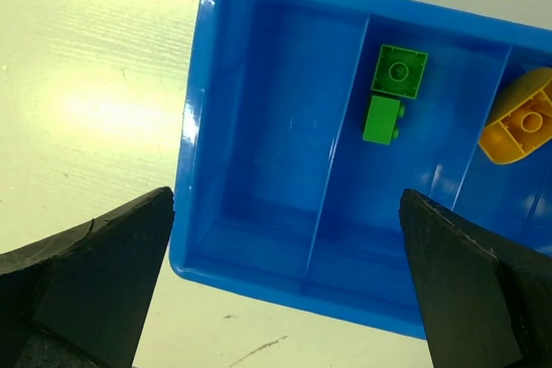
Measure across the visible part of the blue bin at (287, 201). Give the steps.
Real size ≈ 19.7 cm
Edge pixels: (354, 322), (423, 4)
Size in the image = sqrt((423 - 354)^2 + (322 - 4)^2) = 325 px
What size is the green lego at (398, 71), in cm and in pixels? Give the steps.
Real size ≈ 3.2 cm
Edge pixels: (394, 94), (404, 48)
Size in the image = sqrt((404 - 394)^2 + (94 - 48)^2) = 47 px
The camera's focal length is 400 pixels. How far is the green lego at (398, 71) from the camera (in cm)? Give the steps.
Distance from the camera = focal length * real size / size in the image = 400 * 3.2 / 47 = 27.2 cm
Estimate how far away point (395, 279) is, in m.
0.294
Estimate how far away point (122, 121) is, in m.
0.327
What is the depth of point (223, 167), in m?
0.308
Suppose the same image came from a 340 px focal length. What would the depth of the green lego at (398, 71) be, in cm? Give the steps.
Distance from the camera = focal length * real size / size in the image = 340 * 3.2 / 47 = 23.1 cm
